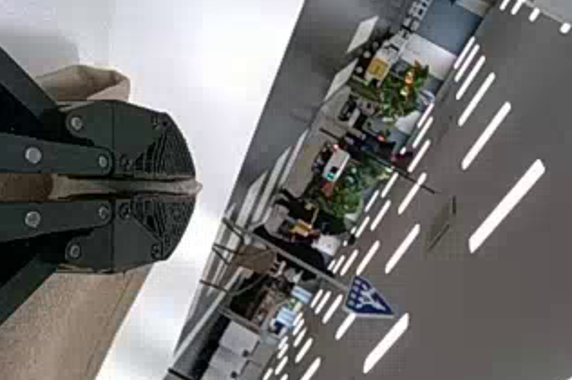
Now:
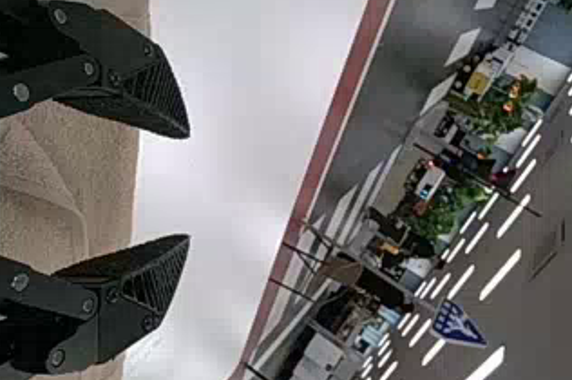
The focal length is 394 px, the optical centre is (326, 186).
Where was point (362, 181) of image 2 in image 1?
[272, 167]
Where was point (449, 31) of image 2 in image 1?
[351, 18]
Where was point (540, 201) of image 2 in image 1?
[434, 179]
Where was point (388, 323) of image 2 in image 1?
[301, 302]
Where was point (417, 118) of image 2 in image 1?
[322, 103]
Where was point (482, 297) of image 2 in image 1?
[387, 270]
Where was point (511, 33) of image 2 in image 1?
[405, 21]
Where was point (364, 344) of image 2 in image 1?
[279, 326]
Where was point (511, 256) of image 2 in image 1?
[411, 230]
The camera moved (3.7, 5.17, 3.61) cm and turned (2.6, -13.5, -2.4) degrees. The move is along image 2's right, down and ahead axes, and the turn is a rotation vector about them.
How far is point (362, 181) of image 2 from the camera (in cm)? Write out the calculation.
Same point in image 1: (272, 167)
Lens distortion: small
Corrected for the turn = (272, 167) rotated by (-2.6, 13.5, 2.4) degrees = (366, 185)
Parallax in x = 366 − 362 = 4 px, too small to triangulate
Depth ≈ 561.7 cm
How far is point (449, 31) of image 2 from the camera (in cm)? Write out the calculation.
Same point in image 1: (351, 18)
Lens distortion: small
Corrected for the turn = (351, 18) rotated by (-2.6, 13.5, 2.4) degrees = (453, 35)
Parallax in x = 453 − 449 = 4 px, too small to triangulate
Depth ≈ 522.8 cm
